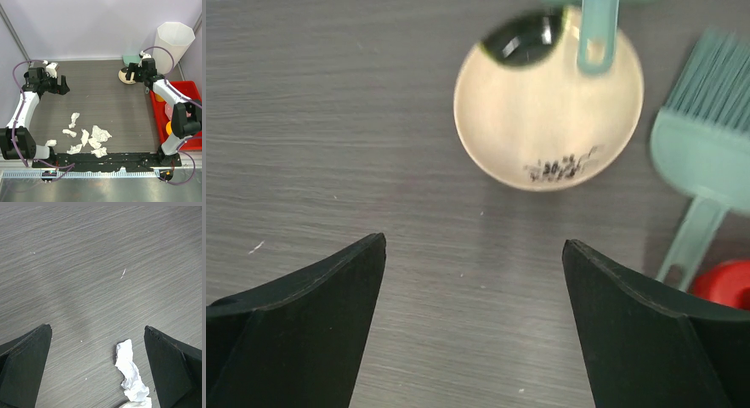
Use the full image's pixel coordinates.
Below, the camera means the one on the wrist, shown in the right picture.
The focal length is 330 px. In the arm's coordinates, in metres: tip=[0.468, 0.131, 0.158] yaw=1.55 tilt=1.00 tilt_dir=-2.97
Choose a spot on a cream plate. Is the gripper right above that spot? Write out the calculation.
Cream plate: at (546, 102)
Going straight down, the gripper lands at: (522, 241)
Error right in the picture ~ 0.023 m
Error up in the picture ~ 0.117 m
Picture right, in the arm's axes = (cos(yaw), sin(yaw)) = (cos(1.55), sin(1.55)) = (0.021, 1.000)
Picture up, in the arm's axes = (-sin(yaw), cos(yaw)) = (-1.000, 0.021)
Move = error right * picture right + error up * picture up = 0.023 * (0.021, 1.000) + 0.117 * (-1.000, 0.021) = (-0.117, 0.025) m
Target = tip + move = (0.468, 0.131) + (-0.117, 0.025) = (0.351, 0.156) m
Distance to move = sqrt((-0.117)**2 + 0.025**2) = 0.120 m
Lined up (within 0.02 m)? 0.120 >= 0.02, so no
